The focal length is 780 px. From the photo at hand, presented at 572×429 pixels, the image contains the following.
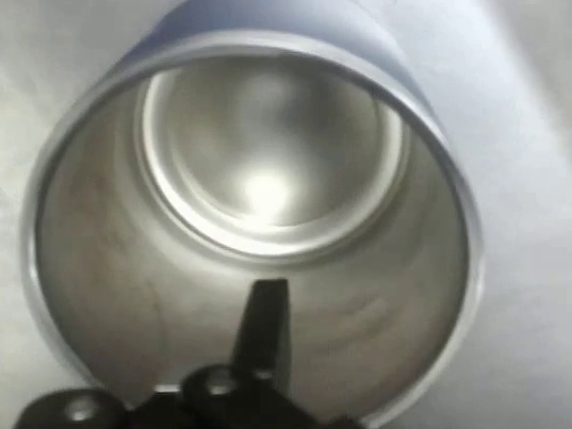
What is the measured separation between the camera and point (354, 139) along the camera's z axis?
0.238 metres

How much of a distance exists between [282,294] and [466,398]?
149mm

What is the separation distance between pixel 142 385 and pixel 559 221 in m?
0.144

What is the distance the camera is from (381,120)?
0.769ft

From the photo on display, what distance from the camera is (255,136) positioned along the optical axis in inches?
9.49

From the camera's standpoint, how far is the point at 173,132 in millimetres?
241

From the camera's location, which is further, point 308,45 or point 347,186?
point 347,186

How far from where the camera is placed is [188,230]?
9.61 inches

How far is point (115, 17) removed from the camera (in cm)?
23.1

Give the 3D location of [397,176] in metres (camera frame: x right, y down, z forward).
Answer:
(0.034, -0.012, 0.235)

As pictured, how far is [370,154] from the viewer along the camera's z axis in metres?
0.239

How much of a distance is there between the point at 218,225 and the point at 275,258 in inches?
0.83

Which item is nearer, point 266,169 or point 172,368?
point 172,368

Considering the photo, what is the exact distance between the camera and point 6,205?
25.4 cm

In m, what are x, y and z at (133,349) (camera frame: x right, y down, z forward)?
(-0.035, 0.031, 0.183)

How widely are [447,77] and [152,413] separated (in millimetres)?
150

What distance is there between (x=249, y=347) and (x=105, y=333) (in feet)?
0.198

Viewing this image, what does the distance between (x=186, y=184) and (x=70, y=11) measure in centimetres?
6.0

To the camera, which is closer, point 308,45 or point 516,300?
point 308,45

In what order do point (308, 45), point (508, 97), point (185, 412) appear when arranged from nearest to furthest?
point (185, 412) < point (308, 45) < point (508, 97)

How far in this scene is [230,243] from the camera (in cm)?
24.8

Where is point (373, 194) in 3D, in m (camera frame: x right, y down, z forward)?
(0.027, -0.006, 0.240)

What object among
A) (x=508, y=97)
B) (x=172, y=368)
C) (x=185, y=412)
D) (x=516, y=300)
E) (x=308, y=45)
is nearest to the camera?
(x=185, y=412)
